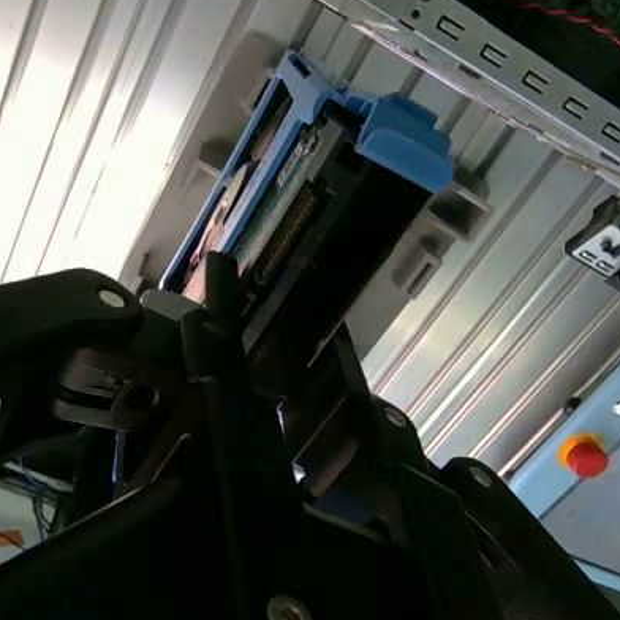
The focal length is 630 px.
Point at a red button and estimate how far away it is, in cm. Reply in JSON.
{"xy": [581, 453], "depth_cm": 50.8}
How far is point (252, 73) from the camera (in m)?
0.411
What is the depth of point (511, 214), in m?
0.462
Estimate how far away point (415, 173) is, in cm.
12.1
